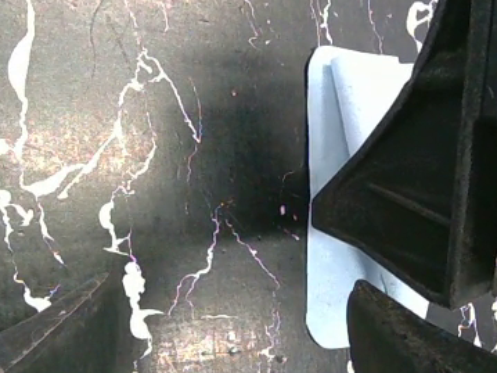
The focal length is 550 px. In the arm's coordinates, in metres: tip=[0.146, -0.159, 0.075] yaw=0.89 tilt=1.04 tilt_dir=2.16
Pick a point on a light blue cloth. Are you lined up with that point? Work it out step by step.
Light blue cloth: pixel (355, 86)
Where the gripper would land if lowered vertically: (158, 287)
Offset right in the picture ≈ 0.091 m
Offset up in the picture ≈ 0.092 m
Picture right, in the arm's axes = (cos(yaw), sin(yaw)) = (cos(0.89), sin(0.89)) = (0.629, 0.777)
Picture up, in the arm's axes = (-sin(yaw), cos(yaw)) = (-0.777, 0.629)
Move = offset right · picture right + offset up · picture up = 0.091 · (0.629, 0.777) + 0.092 · (-0.777, 0.629) = (-0.014, 0.129) m
Target = tip + move = (0.146, -0.159) + (-0.014, 0.129) = (0.132, -0.030) m
Length of the move = √((-0.014)² + 0.129²) = 0.130 m
Lined up (within 0.02 m)? 0.130 ≥ 0.02, so no
